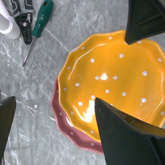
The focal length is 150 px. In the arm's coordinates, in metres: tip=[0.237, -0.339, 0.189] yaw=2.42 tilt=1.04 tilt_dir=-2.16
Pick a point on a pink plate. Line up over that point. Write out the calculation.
Pink plate: at (67, 134)
Going straight down, the gripper lands at: (74, 102)
Error right in the image: about -0.015 m
Error up in the image: about -0.061 m
Image right, in the arm's axes = (cos(yaw), sin(yaw)) = (cos(2.42), sin(2.42)) = (-0.751, 0.661)
Image up, in the arm's axes = (-sin(yaw), cos(yaw)) = (-0.661, -0.751)
Move = error right * image right + error up * image up = -0.015 * (-0.751, 0.661) + (-0.061) * (-0.661, -0.751) = (0.052, 0.036) m
New position = tip + move = (0.237, -0.339) + (0.052, 0.036) = (0.289, -0.303) m
Length of the move = sqrt(0.052^2 + 0.036^2) = 0.063 m
Already lined up (within 0.02 m)? 0.063 >= 0.02, so no
